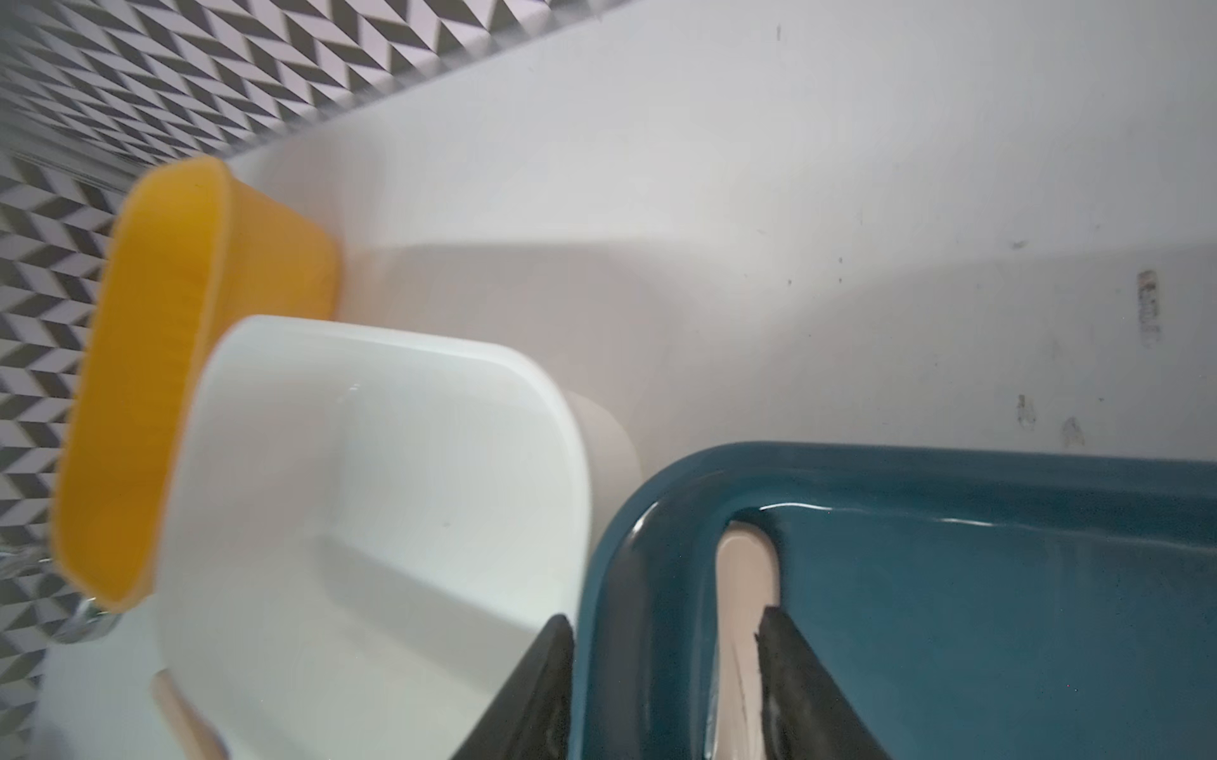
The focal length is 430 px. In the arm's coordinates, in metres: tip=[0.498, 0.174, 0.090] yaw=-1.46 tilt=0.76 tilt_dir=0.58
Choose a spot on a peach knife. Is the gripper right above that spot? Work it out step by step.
Peach knife: at (744, 578)
Where the gripper would land: (700, 584)
Error right in the picture ≈ 0.014 m
Error up in the picture ≈ 0.002 m
Picture right, in the arm's axes = (cos(yaw), sin(yaw)) = (cos(-1.46), sin(-1.46)) = (0.111, -0.994)
Picture up, in the arm's axes = (-sin(yaw), cos(yaw)) = (0.994, 0.111)
Move = error right · picture right + error up · picture up = 0.014 · (0.111, -0.994) + 0.002 · (0.994, 0.111) = (0.004, -0.014) m
Goal = tip + move = (0.498, 0.174) + (0.004, -0.014) = (0.502, 0.160) m
Distance to move = √(0.004² + (-0.014)²) = 0.015 m
Lined up (within 0.02 m)? 0.015 < 0.02, so yes
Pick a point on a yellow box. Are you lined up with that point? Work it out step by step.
Yellow box: at (163, 361)
Where the gripper would land: (700, 584)
Error right in the picture ≈ -0.412 m
Error up in the picture ≈ 0.111 m
Picture right, in the arm's axes = (cos(yaw), sin(yaw)) = (cos(-1.46), sin(-1.46)) = (0.111, -0.994)
Picture up, in the arm's axes = (-sin(yaw), cos(yaw)) = (0.994, 0.111)
Move = error right · picture right + error up · picture up = -0.412 · (0.111, -0.994) + 0.111 · (0.994, 0.111) = (0.065, 0.422) m
Goal = tip + move = (0.498, 0.174) + (0.065, 0.422) = (0.563, 0.596) m
Distance to move = √(0.065² + 0.422²) = 0.427 m
Lined up (within 0.02 m)? 0.427 ≥ 0.02, so no
